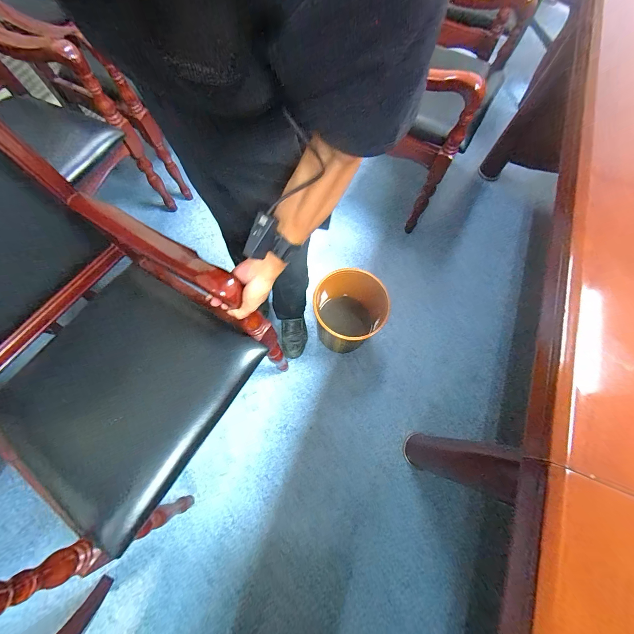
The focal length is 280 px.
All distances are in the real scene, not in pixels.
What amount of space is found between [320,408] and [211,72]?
1.006 meters

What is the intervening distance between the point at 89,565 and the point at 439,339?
1.256m

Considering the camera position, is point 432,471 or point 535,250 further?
point 535,250

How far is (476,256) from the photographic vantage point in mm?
1424

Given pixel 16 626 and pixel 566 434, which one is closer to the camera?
pixel 566 434

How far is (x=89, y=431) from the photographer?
2.245 ft

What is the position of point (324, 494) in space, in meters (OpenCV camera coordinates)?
(0.026, 0.629, 0.985)

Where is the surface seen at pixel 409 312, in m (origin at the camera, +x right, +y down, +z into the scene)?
(0.420, -0.022, 1.259)

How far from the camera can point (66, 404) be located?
703 millimetres

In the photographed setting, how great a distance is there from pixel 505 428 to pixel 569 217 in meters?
0.889

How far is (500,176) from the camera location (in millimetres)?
1585

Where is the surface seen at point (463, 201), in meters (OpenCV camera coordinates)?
(0.816, -0.646, 1.546)

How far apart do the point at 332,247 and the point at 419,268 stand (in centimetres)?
44.2

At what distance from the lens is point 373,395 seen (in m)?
1.118

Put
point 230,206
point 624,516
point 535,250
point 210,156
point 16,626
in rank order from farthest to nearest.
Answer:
point 535,250 > point 16,626 > point 230,206 > point 210,156 > point 624,516

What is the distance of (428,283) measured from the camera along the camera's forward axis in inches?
52.62

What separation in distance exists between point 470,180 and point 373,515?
177.1 cm

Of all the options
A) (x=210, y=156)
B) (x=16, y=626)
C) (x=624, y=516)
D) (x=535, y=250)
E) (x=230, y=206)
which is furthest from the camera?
(x=535, y=250)

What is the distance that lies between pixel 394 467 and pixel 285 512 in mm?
416

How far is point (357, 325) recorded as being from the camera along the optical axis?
1.177 m

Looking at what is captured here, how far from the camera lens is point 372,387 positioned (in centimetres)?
113.0

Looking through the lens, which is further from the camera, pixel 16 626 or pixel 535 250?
pixel 535 250

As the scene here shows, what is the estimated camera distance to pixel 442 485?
0.993 metres
